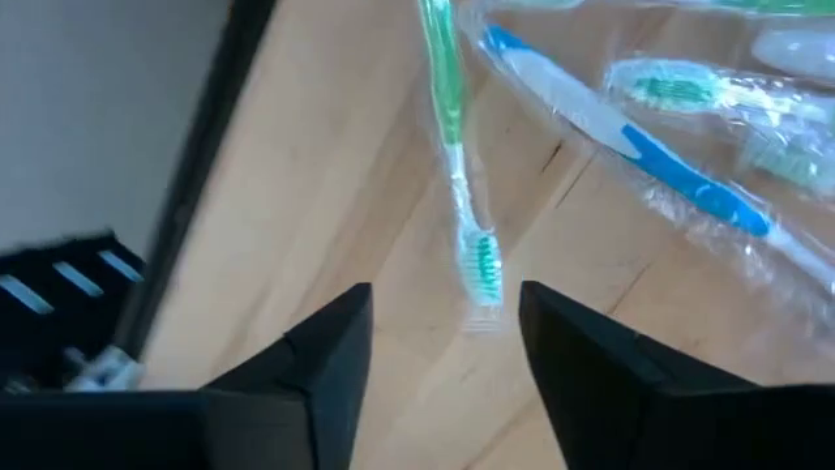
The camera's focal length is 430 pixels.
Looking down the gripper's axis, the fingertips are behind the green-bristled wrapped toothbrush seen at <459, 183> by 2.9 inches.
